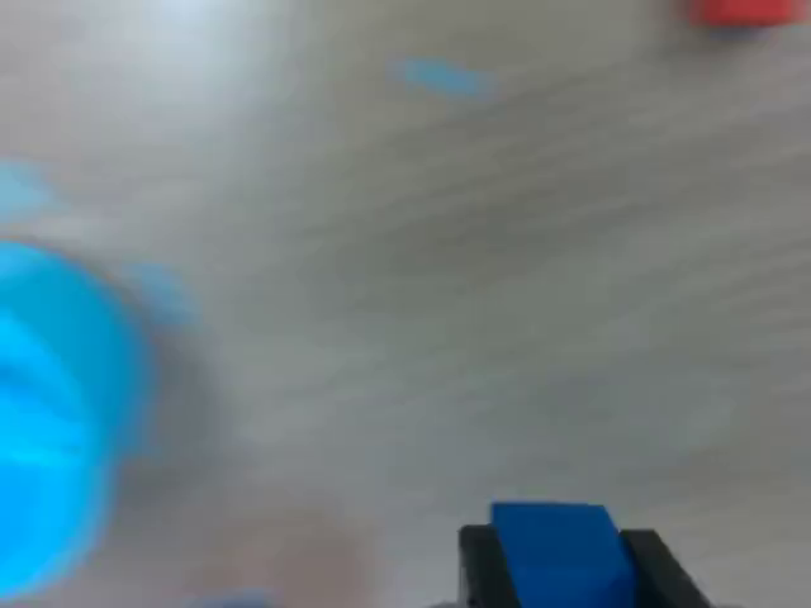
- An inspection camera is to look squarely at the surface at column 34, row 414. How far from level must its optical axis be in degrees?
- 87 deg
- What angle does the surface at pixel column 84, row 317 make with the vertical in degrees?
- 9 deg
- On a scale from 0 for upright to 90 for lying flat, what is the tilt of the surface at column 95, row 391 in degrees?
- 9 deg
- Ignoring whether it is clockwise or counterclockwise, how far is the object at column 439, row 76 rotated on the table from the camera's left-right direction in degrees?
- 13 deg
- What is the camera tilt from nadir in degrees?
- 16 deg
